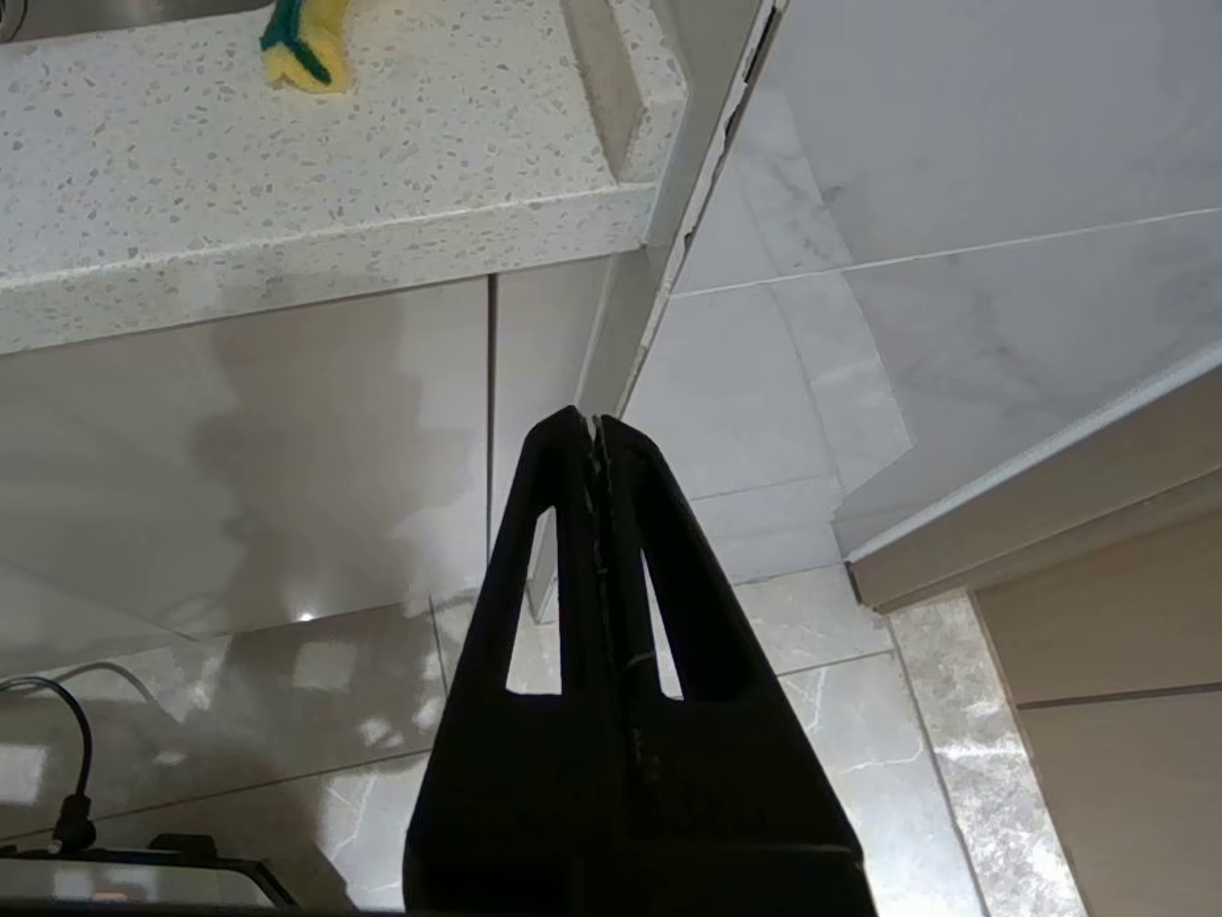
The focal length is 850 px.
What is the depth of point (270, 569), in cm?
74.8
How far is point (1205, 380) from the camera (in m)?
0.60
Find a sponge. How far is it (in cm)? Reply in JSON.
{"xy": [311, 61], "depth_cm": 28.9}
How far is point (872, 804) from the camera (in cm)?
106.0
